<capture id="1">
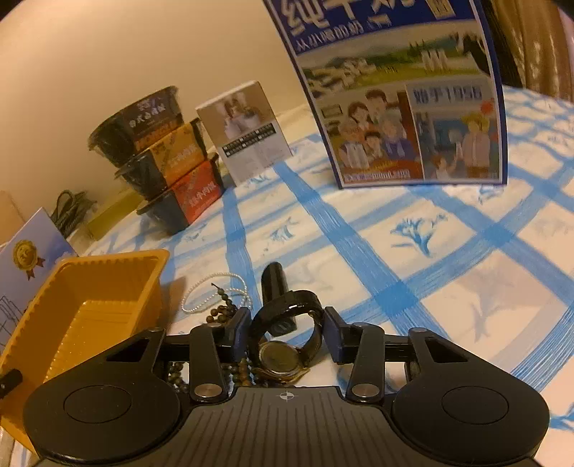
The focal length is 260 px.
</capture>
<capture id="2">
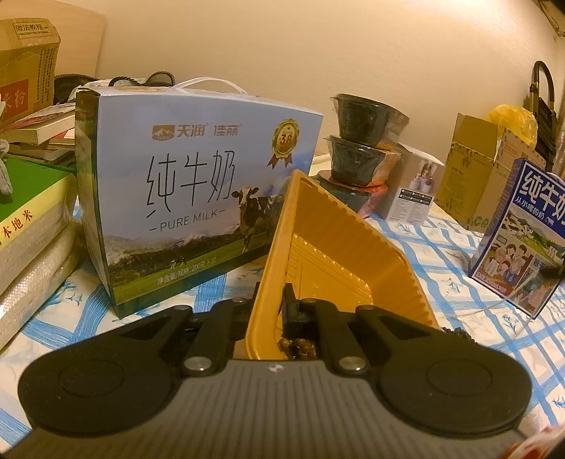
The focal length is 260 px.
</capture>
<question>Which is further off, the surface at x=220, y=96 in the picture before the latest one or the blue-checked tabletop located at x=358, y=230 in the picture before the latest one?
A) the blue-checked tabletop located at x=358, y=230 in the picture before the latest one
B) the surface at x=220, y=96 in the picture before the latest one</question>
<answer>B)</answer>
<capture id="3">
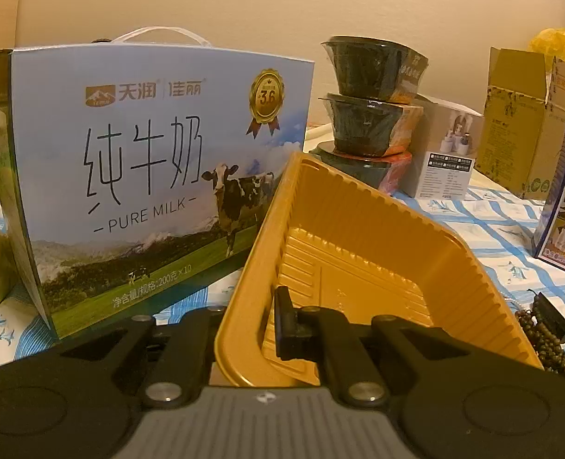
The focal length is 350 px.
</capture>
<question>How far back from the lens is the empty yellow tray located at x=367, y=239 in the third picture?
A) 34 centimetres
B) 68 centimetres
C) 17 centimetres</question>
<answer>A)</answer>
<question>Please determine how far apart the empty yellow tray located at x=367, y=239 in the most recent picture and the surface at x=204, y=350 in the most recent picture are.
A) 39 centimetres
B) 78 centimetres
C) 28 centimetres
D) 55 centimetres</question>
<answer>C)</answer>
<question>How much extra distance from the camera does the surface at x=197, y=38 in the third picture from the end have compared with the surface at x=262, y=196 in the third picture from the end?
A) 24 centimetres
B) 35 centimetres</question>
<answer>B)</answer>
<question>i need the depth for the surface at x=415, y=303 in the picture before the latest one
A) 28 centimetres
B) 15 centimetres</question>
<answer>A)</answer>
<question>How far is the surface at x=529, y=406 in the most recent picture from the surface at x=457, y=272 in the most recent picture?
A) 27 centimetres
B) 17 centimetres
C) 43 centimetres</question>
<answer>A)</answer>
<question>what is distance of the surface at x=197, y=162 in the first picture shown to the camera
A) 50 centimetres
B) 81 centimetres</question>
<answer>A)</answer>
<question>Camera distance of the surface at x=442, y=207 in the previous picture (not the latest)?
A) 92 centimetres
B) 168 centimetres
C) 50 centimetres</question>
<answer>A)</answer>
